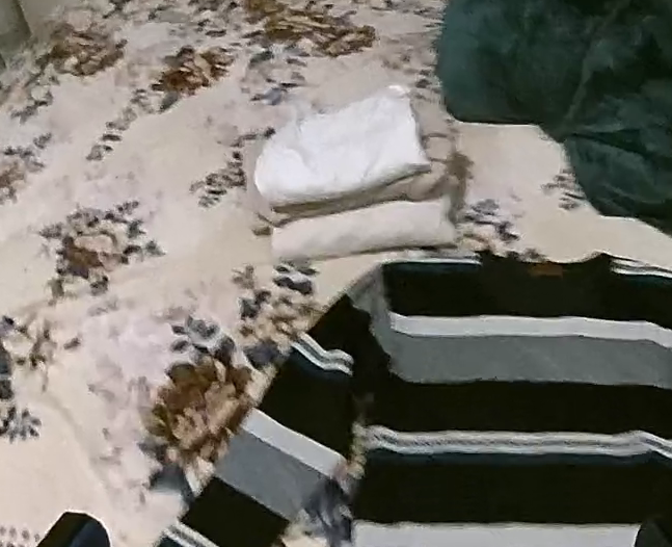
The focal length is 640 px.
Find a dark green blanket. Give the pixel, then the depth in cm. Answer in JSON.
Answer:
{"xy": [666, 40], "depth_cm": 91.8}

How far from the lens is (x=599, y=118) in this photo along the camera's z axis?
931 mm

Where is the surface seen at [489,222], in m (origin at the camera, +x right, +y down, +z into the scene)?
(0.217, -0.075, 0.881)

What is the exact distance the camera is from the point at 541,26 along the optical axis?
3.269ft

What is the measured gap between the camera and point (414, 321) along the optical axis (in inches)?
30.91

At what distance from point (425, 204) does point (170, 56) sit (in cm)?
73.3

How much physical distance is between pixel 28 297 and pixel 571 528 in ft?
2.625

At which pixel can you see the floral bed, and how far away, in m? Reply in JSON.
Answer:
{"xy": [32, 289], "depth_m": 0.890}

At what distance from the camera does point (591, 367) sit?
711mm

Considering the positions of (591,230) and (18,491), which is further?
(591,230)

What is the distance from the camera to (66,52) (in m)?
1.366

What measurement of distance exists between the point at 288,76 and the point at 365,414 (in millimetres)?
701

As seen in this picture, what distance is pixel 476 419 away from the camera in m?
0.684

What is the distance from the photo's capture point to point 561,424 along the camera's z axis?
0.666 meters

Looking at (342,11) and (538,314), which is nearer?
(538,314)

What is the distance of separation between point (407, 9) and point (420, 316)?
76.5cm

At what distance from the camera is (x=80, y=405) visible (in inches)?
29.63

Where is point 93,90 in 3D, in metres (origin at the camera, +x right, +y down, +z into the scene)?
(-0.508, -0.388, 1.230)
